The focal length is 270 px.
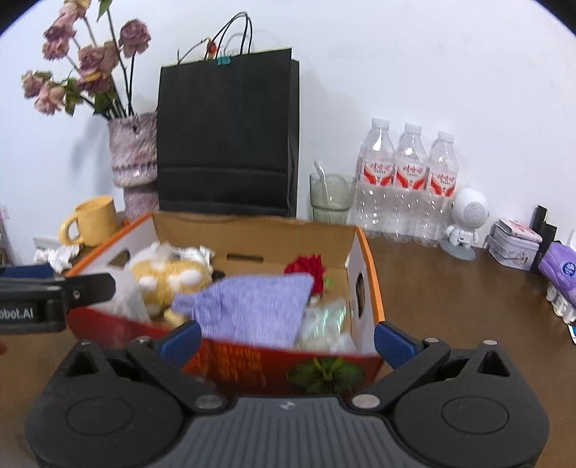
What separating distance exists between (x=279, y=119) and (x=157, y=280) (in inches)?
11.21

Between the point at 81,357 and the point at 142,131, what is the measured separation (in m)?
0.51

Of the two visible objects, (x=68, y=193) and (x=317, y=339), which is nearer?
(x=317, y=339)

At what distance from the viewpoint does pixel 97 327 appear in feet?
0.67

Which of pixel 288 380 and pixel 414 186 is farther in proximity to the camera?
pixel 414 186

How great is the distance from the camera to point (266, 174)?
414mm

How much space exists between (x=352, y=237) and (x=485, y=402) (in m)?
0.34

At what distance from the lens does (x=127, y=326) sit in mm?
191

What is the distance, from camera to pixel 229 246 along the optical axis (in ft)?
1.34

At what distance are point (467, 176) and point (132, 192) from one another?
0.70 m

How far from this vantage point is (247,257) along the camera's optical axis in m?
0.41

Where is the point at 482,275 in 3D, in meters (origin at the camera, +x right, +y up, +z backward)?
(0.357, -0.030, -0.401)

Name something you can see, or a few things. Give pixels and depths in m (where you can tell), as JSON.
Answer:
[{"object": "purple cloth", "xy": [251, 306], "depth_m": 0.227}, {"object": "tin", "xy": [514, 243], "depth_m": 0.407}, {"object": "cardboard box", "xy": [251, 224], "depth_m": 0.385}, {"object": "purple pack", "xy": [561, 270]}, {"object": "crumpled tissue", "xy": [58, 255]}, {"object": "white-and-yellow plush toy", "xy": [169, 277], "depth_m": 0.282}]

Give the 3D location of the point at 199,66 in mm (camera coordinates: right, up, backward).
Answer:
(-155, 332, -352)

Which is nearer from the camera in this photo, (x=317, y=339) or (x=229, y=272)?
(x=317, y=339)

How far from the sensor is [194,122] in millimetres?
397

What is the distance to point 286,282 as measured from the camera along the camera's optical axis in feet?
0.81

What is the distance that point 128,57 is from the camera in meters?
0.30
